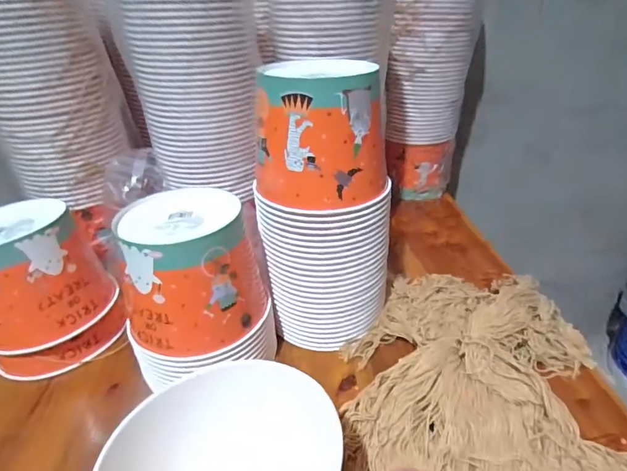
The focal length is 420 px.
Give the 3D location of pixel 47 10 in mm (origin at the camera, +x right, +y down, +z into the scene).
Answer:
(-334, -282, 535)

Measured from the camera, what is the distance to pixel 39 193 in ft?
2.00

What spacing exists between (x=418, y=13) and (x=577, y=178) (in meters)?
0.70

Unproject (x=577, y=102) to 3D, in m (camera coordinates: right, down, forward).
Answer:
(0.673, -0.338, 1.035)

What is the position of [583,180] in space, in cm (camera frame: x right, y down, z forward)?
(73.9, -15.1, 111.2)

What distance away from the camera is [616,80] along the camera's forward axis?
1002 mm

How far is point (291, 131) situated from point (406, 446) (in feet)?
1.05

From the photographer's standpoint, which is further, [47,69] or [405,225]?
[405,225]

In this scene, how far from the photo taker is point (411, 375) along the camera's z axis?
453mm

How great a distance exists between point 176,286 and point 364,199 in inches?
8.38

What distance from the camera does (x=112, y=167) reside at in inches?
23.67

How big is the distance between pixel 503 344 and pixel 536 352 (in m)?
0.06

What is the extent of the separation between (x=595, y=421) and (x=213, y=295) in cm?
42.3

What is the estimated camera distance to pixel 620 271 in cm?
122.4

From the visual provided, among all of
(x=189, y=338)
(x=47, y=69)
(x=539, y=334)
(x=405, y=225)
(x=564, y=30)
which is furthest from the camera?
(x=564, y=30)

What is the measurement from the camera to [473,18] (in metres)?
0.73

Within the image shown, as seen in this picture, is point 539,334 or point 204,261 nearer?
point 204,261

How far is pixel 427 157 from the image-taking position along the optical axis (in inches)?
34.21

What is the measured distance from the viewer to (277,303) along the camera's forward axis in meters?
0.54

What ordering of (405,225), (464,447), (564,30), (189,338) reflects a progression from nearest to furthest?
(464,447) → (189,338) → (405,225) → (564,30)

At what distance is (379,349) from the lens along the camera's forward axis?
541 mm

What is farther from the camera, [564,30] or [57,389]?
[564,30]

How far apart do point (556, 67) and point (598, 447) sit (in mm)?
932
